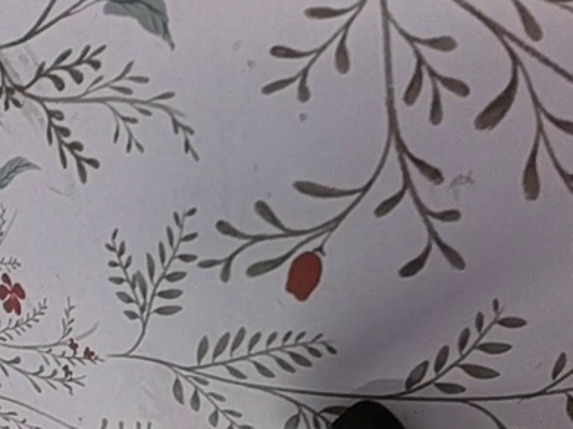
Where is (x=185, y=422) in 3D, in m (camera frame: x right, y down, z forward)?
(-0.027, 0.054, 0.122)

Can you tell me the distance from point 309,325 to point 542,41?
2.99 inches

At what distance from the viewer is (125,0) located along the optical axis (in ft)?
0.390

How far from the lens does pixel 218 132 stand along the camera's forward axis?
0.364 ft

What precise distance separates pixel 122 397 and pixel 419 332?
8.5cm

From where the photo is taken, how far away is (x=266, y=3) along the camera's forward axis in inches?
4.11

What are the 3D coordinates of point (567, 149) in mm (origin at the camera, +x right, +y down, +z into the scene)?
(53, -13, 84)

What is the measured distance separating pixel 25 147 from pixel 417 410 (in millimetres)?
128

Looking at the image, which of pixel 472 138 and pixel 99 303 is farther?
pixel 99 303

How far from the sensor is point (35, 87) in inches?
5.24

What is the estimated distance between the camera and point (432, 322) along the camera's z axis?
0.096 metres

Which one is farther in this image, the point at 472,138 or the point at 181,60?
the point at 181,60

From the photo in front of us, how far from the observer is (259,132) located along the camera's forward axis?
107 millimetres

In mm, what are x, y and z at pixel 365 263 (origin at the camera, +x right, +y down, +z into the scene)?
(16, 10, 101)

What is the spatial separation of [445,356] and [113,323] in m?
0.085

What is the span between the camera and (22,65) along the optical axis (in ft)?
0.443

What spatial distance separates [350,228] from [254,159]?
0.026 metres

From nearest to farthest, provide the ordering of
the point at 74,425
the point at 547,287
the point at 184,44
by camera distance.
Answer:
1. the point at 547,287
2. the point at 184,44
3. the point at 74,425

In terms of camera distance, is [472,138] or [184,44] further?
[184,44]

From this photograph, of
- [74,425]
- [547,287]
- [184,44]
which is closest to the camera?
[547,287]

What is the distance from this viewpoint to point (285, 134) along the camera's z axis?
0.344 feet

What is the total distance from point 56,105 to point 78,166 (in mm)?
20

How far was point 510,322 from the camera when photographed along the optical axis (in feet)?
0.296
